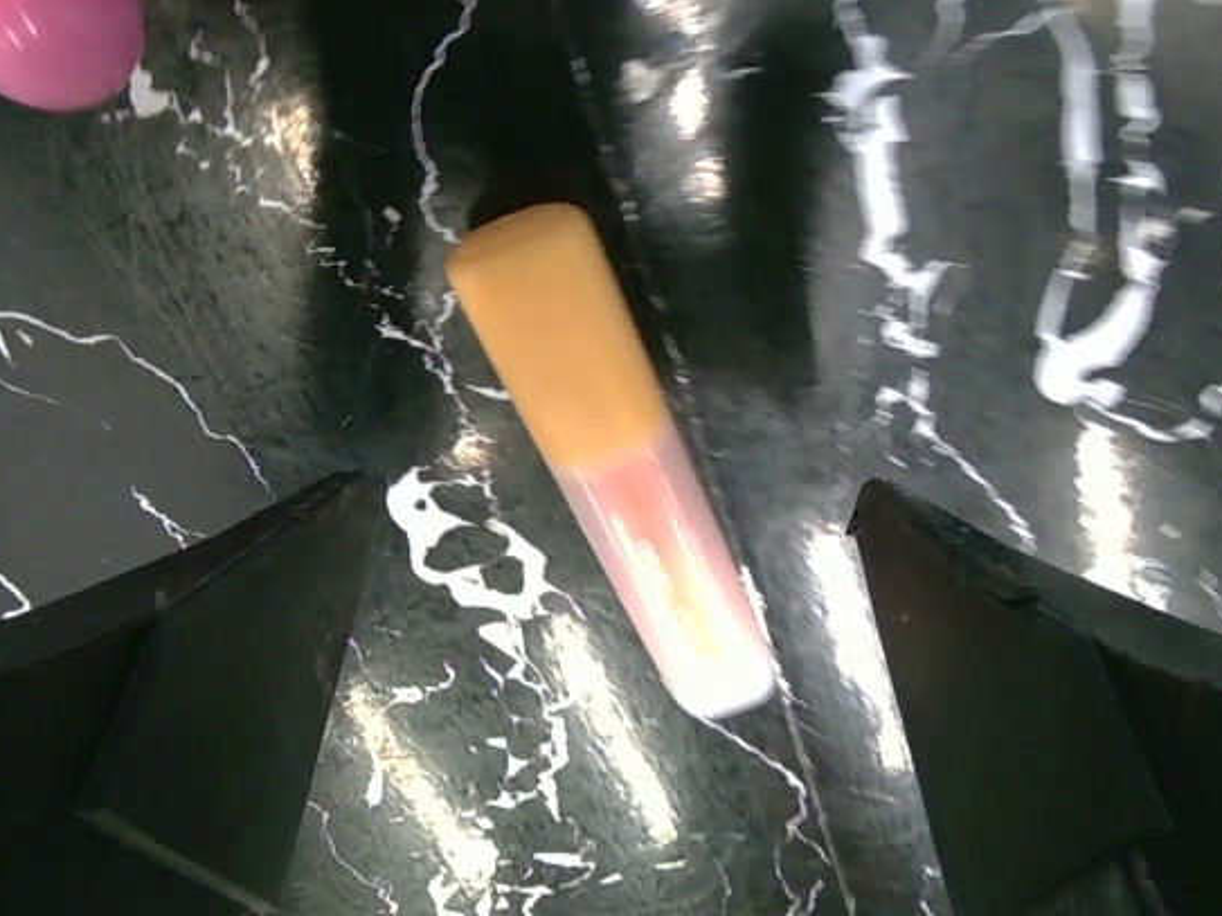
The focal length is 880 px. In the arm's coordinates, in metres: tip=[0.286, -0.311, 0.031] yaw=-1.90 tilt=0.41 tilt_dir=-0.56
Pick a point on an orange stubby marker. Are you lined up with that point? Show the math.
Orange stubby marker: pixel (606, 458)
Going straight down, the gripper lands at: (612, 481)
Gap right in the image: about -0.001 m
Gap up in the image: about 0.005 m
Image right, in the arm's axes = (cos(yaw), sin(yaw)) = (cos(-1.90), sin(-1.90)) = (-0.323, -0.946)
Image up, in the arm's axes = (-sin(yaw), cos(yaw)) = (0.946, -0.323)
Move = gap right * image right + gap up * image up = -0.001 * (-0.323, -0.946) + 0.005 * (0.946, -0.323) = (0.005, -0.001) m
Target = tip + move = (0.286, -0.311) + (0.005, -0.001) = (0.291, -0.312) m
Distance to move = sqrt(0.005^2 + (-0.001)^2) = 0.005 m
Lined up (within 0.02 m)? 0.005 < 0.02, so yes
